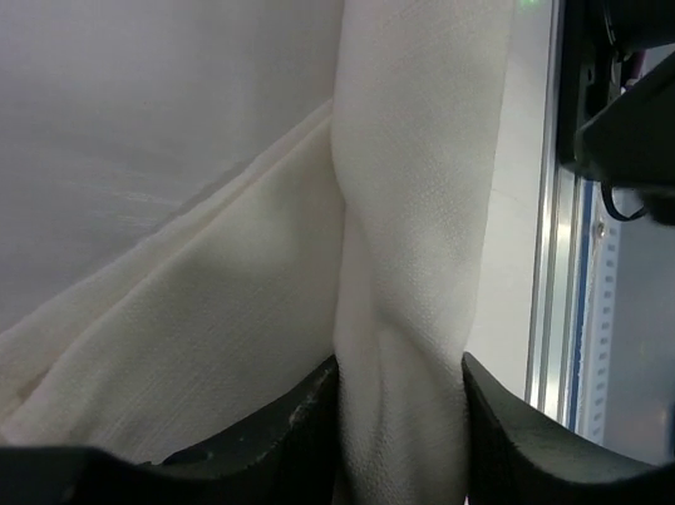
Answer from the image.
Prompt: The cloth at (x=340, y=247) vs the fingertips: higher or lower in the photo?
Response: Higher.

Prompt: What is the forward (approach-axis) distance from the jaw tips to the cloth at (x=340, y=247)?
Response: 28 mm.

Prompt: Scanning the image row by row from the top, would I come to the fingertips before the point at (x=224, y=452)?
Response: Yes.

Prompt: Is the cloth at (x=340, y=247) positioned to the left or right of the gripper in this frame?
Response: Left.

